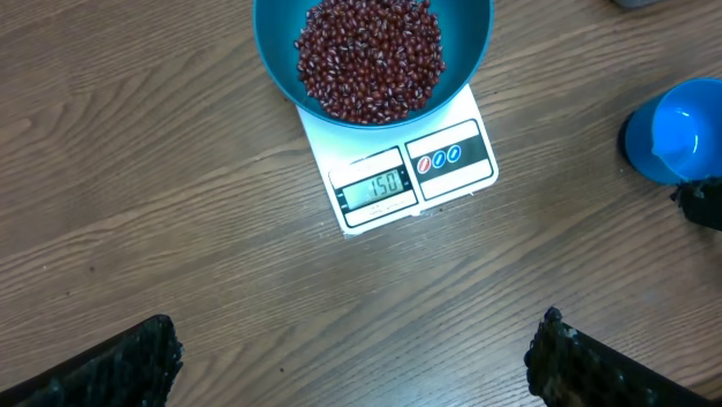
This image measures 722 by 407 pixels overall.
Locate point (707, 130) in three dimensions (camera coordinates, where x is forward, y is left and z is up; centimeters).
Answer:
(33.6, -31.5, 6.6)

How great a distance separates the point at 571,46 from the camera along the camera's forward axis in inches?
14.10

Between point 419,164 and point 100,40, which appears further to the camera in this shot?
point 100,40

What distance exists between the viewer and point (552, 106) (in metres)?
0.356

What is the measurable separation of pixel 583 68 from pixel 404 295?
277mm

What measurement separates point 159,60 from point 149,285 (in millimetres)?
220

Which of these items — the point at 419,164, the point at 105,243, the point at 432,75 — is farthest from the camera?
the point at 105,243

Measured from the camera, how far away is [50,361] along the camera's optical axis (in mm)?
355

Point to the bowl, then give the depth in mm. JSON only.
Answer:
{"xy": [470, 49], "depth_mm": 284}

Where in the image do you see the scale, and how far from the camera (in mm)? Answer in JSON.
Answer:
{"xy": [450, 158], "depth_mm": 338}

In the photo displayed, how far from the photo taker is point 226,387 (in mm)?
351

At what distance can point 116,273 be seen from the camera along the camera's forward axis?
358 millimetres

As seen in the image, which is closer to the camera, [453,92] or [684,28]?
[453,92]

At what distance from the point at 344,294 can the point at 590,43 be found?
0.337 metres

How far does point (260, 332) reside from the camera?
1.157 feet

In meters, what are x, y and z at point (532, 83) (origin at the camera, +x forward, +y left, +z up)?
(0.358, -0.165, 0.115)

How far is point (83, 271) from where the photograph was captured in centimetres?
35.9

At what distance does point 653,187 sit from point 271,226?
365 mm

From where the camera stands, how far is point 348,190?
34.0 cm
